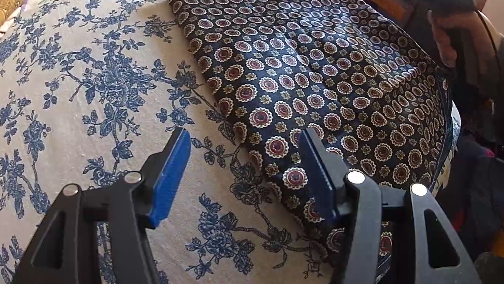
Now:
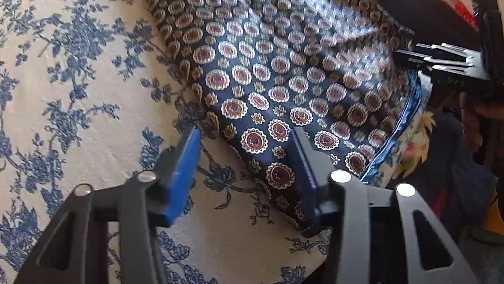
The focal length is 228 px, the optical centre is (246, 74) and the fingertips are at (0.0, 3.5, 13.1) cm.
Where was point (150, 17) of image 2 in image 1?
[192, 61]
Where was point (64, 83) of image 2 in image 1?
[104, 138]
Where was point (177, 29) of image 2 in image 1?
[226, 81]
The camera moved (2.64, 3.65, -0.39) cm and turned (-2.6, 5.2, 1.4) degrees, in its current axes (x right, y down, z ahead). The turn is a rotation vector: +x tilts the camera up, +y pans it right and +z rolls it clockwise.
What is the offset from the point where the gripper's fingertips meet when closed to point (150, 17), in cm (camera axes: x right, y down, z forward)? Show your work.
Same point in image 1: (192, 61)
Lens distortion: too large to triangulate
Estimated depth ≈ 21.3 cm
Right of the camera ≈ -9.8 cm
Down from the camera ≈ -5.7 cm
Offset = (right, down, depth) - fingertips = (-9.8, -5.7, 21.3) - (0.0, 3.5, 13.1) = (-9.8, -9.2, 8.2) cm
Between the fingers? no
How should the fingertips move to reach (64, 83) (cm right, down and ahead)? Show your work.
Same point in image 1: (104, 138)
Lens distortion: too large to triangulate
Estimated depth ≈ 13.7 cm
Right of the camera ≈ -14.2 cm
Down from the camera ≈ 0.7 cm
Offset = (right, down, depth) - fingertips = (-14.2, 0.7, 13.7) - (0.0, 3.5, 13.1) = (-14.2, -2.8, 0.6) cm
Between the fingers? no
